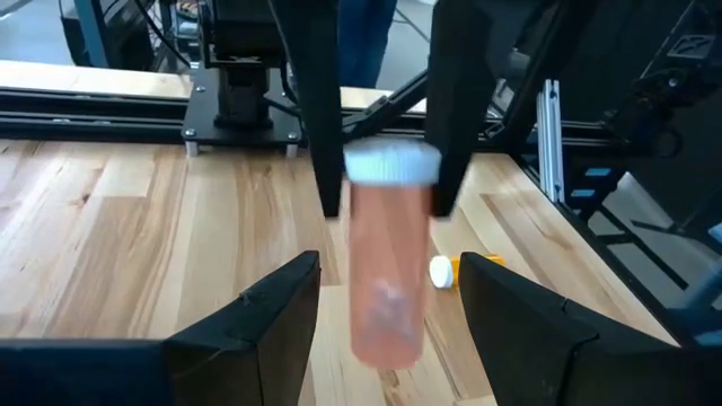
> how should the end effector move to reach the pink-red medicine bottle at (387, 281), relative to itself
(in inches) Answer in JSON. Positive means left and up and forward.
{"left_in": 0.1, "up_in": 0.0, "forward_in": -0.2}
